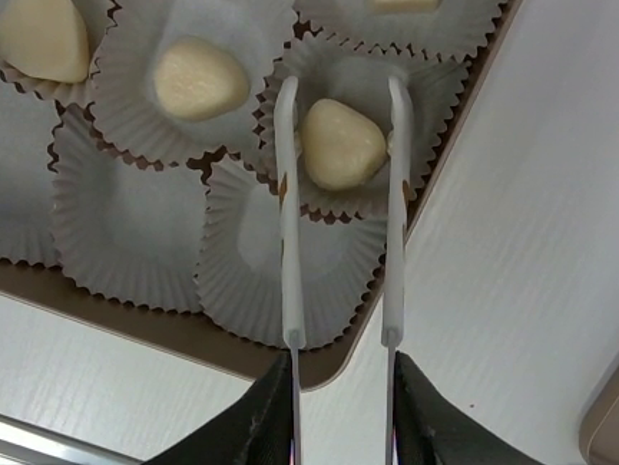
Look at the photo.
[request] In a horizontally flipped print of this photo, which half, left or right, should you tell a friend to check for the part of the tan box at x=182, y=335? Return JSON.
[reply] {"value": "right"}
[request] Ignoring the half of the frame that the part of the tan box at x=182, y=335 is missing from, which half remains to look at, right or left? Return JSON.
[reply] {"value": "left"}
